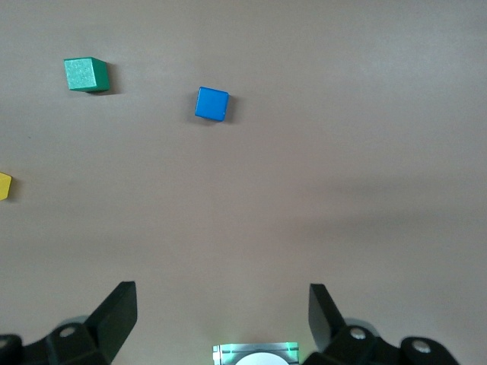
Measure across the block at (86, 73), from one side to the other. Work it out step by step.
Real size ≈ 5.4 cm
Edge pixels: (85, 57), (88, 91)
Size in the image = √((88 − 85)² + (91 − 57)²) = 34 px
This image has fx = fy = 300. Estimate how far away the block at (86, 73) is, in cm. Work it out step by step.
Distance from the camera = focal length × real size / size in the image = 300 × 5.4 / 34 = 47.6 cm
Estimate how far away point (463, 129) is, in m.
0.559
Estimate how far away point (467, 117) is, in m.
0.554
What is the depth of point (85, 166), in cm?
57.2
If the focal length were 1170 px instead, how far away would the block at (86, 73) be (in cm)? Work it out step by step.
Distance from the camera = focal length × real size / size in the image = 1170 × 5.4 / 34 = 185.8 cm
